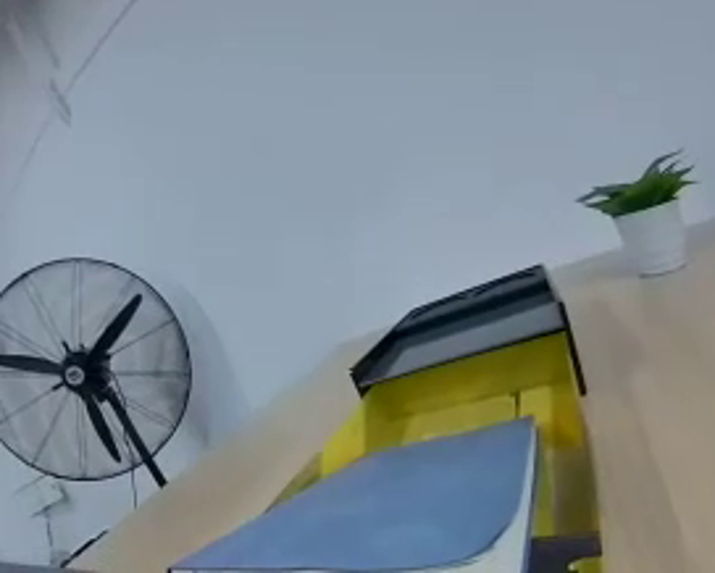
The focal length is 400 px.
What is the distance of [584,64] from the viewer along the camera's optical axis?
80.0 centimetres

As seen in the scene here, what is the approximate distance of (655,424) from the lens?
221mm

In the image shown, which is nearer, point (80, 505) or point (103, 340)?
point (103, 340)

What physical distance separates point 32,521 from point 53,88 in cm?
243.0

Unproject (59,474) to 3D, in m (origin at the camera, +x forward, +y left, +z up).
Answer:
(1.008, 0.995, -0.571)

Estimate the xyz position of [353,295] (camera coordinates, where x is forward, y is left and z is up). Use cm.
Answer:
(109.2, 1.0, -2.4)

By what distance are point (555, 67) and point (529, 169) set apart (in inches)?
9.15

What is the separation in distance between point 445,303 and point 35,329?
4.142 ft

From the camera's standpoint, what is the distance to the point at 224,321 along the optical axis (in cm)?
126.9

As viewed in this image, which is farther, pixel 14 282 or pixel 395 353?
pixel 14 282

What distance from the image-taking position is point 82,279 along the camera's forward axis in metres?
1.13

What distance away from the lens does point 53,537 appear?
70.29 inches

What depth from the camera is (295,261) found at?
44.74 inches

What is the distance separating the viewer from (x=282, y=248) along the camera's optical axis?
3.747 ft

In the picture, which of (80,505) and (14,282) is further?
(80,505)

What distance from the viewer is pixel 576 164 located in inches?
33.26

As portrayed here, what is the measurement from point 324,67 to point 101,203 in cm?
96.6

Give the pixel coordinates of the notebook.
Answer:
[387, 508]
